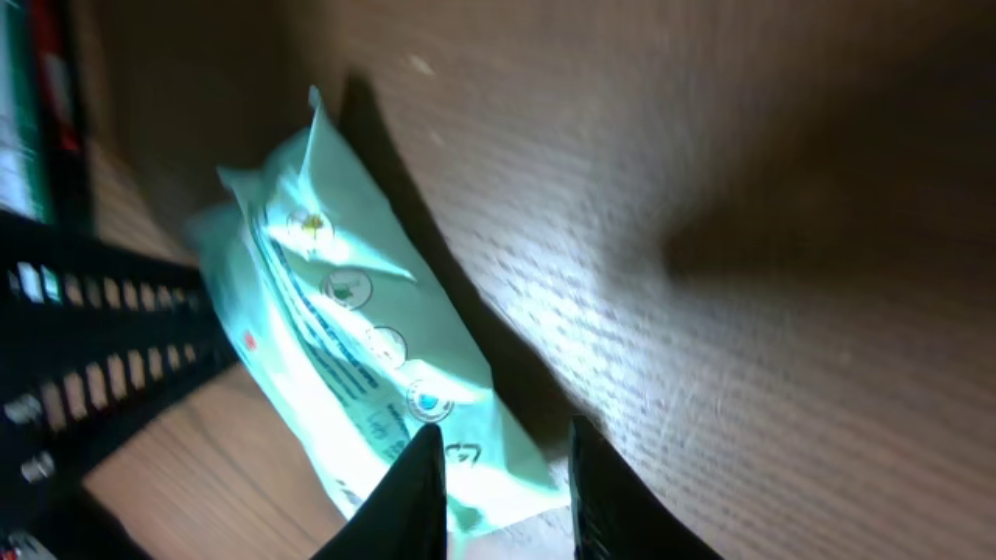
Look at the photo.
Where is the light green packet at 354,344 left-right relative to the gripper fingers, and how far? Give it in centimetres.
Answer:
left: 3.6 cm
